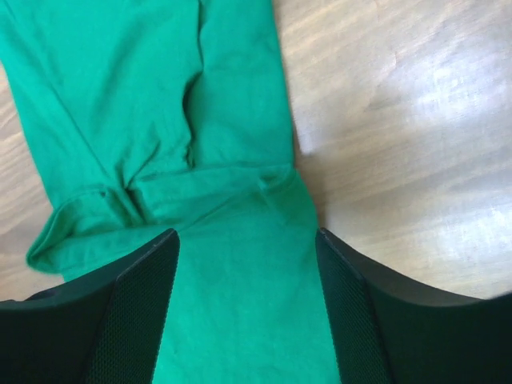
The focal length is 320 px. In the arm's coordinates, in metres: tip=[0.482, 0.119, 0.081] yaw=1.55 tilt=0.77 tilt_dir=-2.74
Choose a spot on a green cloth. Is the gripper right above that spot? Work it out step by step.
Green cloth: at (152, 102)
Going straight down, the gripper lands at: (278, 211)
Error right in the picture: about -0.090 m
Error up in the picture: about 0.070 m
Picture right, in the arm's axes = (cos(yaw), sin(yaw)) = (cos(1.55), sin(1.55)) = (0.021, 1.000)
Picture up, in the arm's axes = (-sin(yaw), cos(yaw)) = (-1.000, 0.021)
Move = error right * picture right + error up * picture up = -0.090 * (0.021, 1.000) + 0.070 * (-1.000, 0.021) = (-0.072, -0.089) m
New position = tip + move = (0.482, 0.119) + (-0.072, -0.089) = (0.410, 0.030) m
Distance to move = sqrt((-0.072)^2 + (-0.089)^2) = 0.114 m
Lined up (within 0.02 m)? 0.114 >= 0.02, so no
